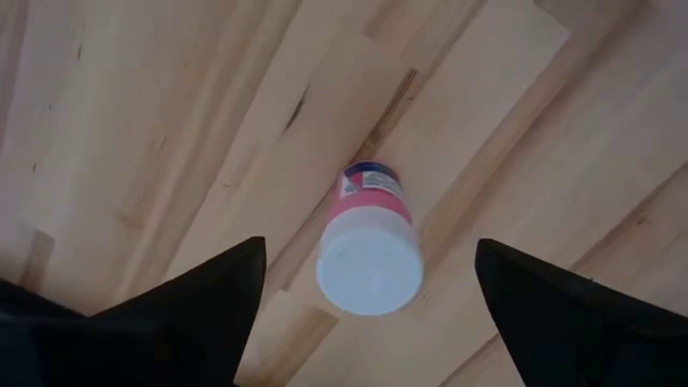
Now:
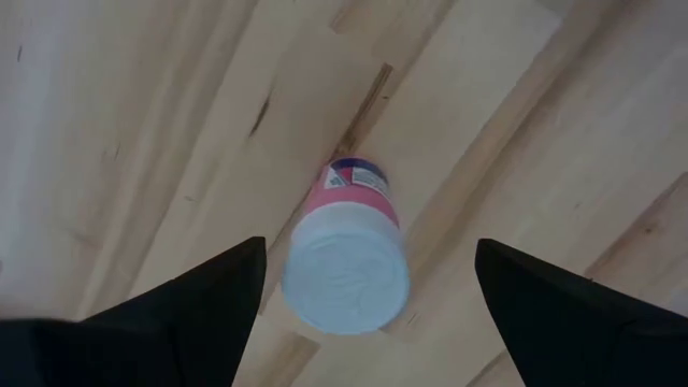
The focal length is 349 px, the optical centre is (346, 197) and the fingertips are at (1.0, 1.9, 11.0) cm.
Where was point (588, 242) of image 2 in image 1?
[585, 232]
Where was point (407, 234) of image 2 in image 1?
[421, 226]
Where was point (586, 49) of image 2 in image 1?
[592, 61]
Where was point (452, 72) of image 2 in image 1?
[470, 77]
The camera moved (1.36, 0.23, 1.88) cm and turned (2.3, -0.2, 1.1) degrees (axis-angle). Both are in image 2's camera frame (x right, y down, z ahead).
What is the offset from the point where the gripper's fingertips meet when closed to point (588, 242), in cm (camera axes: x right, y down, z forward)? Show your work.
Match in image 1: (585, 232)
Lens distortion: small
Corrected for the turn = (585, 232) rotated by (-2.3, 0.2, -1.1) degrees = (589, 242)
Shift in x = 589 - 588 = 1 px, too small to triangulate
Estimated depth ≈ 17.6 cm
Right of the camera ≈ 12.4 cm
Down from the camera ≈ 2.3 cm
From the fingertips = (right, down, depth) - fingertips = (12.4, 2.3, 17.6) - (1.0, 1.9, 11.0) = (11.4, 0.4, 6.6) cm
Between the fingers? no
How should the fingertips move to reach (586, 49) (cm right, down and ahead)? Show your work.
Match in image 1: (592, 61)
Lens distortion: small
Corrected for the turn = (592, 61) rotated by (-2.3, 0.2, -1.1) degrees = (588, 72)
Shift in y = 72 - 49 = 23 px
Pixels from centre = 72 - 197 = -125 px
Depth = (focal length × move down - pixels from centre × move ahead) / shift = (349 × 0.23 - (-125) × 1.88) / 23 = (80.27 - (-235)) / 23 = 315.27 / 23 = 13.7 cm
Right of the camera ≈ 9.6 cm
Down from the camera ≈ -5.9 cm
From the fingertips = (right, down, depth) - fingertips = (9.6, -5.9, 13.7) - (1.0, 1.9, 11.0) = (8.6, -7.8, 2.7) cm
Between the fingers? no
